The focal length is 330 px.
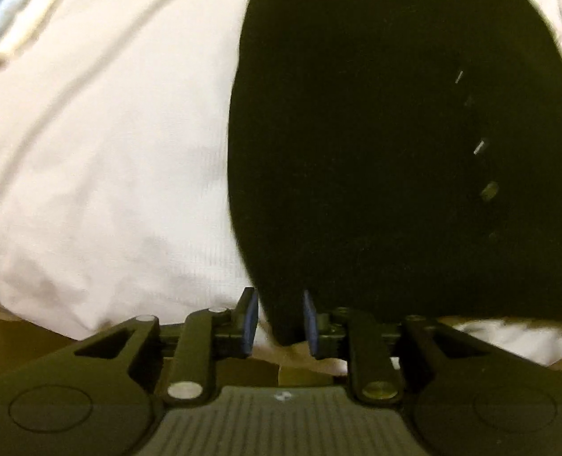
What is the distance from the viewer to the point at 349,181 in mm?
224

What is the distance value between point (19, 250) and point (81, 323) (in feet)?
0.321

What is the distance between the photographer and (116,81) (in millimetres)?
278

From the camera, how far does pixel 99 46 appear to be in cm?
29.2

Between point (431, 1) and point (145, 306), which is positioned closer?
point (145, 306)

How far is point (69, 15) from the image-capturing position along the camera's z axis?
336 mm

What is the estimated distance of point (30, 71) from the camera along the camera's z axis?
0.974 ft

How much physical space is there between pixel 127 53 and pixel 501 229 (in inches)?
15.32

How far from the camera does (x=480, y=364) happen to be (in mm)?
62

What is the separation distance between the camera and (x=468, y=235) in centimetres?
21.4

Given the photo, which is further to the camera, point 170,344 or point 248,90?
point 248,90

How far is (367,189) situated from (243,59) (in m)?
0.155

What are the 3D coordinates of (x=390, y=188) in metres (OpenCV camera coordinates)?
(0.076, -0.028, 0.222)

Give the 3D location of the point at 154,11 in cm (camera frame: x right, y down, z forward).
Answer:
(-15.0, -25.0, 30.6)

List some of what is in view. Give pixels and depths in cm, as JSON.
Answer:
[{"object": "black garment", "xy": [400, 132], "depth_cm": 23.2}, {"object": "white bedsheet", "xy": [88, 153], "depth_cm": 25.8}]

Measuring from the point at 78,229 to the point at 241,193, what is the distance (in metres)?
0.147

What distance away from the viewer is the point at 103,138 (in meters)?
0.261
